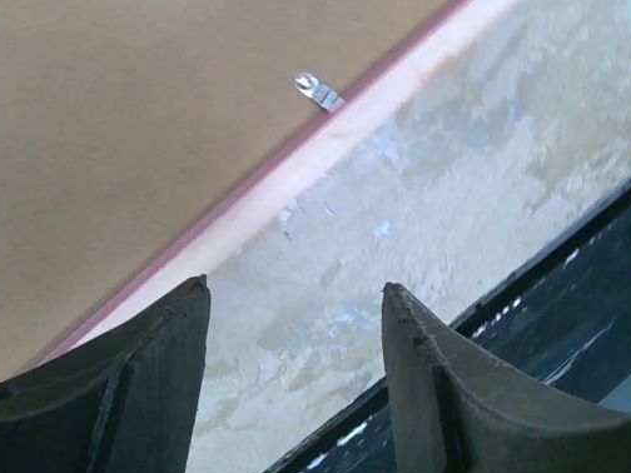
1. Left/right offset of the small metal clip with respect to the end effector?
right: 0.1 inches
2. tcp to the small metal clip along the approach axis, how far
about 3.6 inches
